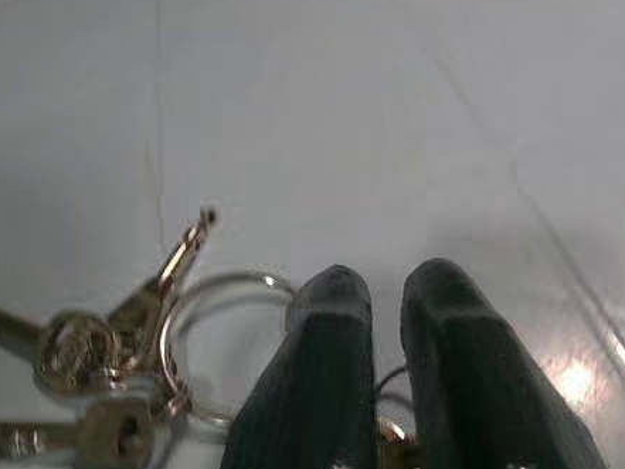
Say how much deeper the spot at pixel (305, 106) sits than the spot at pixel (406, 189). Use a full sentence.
Taking the spot at pixel (406, 189) as the reference, the spot at pixel (305, 106) is farther away by 3.6 centimetres.
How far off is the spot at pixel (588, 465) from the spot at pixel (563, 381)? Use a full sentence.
Taking depth into account, the spot at pixel (563, 381) and the spot at pixel (588, 465) are 6.0 centimetres apart.
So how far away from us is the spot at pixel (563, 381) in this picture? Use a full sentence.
In camera coordinates, the spot at pixel (563, 381) has a depth of 11.8 centimetres.
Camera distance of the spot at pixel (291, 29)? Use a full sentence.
The distance from the camera to the spot at pixel (291, 29) is 24.2 centimetres.
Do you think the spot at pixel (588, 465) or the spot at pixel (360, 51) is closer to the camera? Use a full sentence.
Between the spot at pixel (588, 465) and the spot at pixel (360, 51), the one more in the foreground is the spot at pixel (588, 465).
